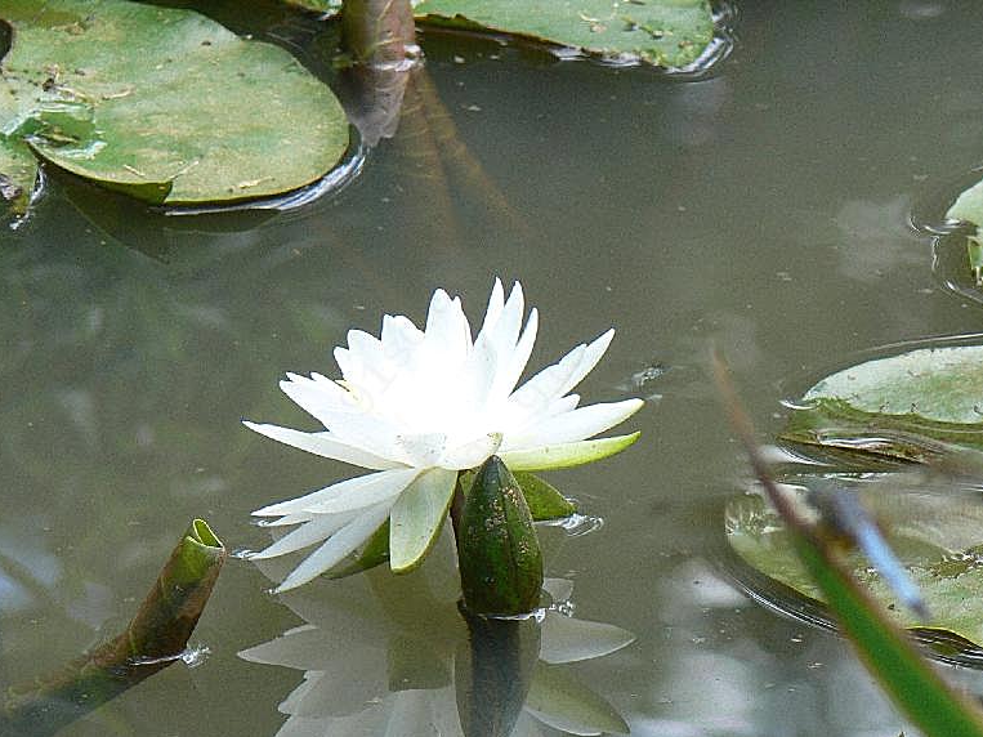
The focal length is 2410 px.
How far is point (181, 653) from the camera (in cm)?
73.0
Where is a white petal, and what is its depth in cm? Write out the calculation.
Location: (344, 495)
Edge pixels: (253, 513), (415, 476)
Size in pixels = √((415 - 253)² + (513 - 476)²) = 166 px
Real size ≈ 5.0 cm
Distance = focal length · real size / size in pixels = 2410 · 5.0 / 166 = 72.6 cm
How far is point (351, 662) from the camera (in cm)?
73.6
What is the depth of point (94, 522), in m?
0.785
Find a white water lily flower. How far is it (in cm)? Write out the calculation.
Location: (430, 425)
Edge pixels: (255, 516), (612, 334)
Size in pixels = √((612 - 255)² + (516 - 334)²) = 401 px
Real size ≈ 12.0 cm
Distance = focal length · real size / size in pixels = 2410 · 12.0 / 401 = 72.1 cm
